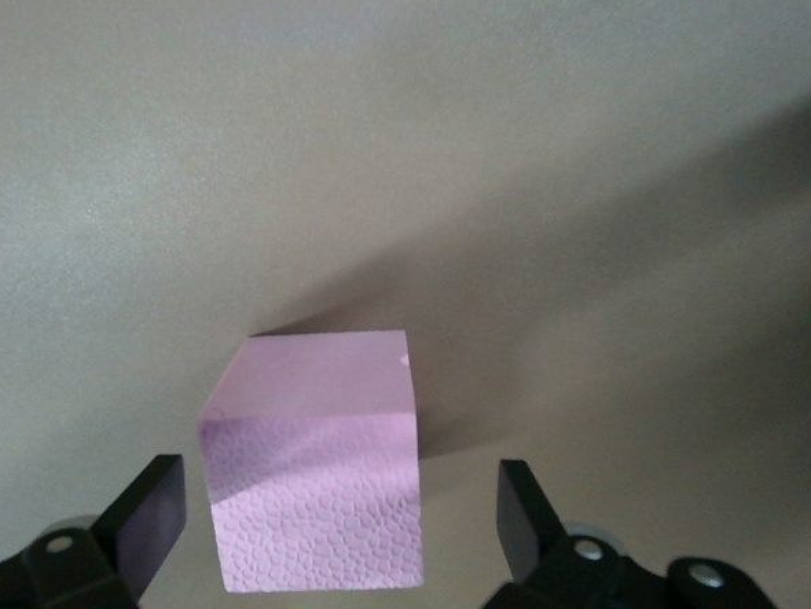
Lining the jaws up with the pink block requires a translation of 0.007 meters to the left and 0.028 meters up.
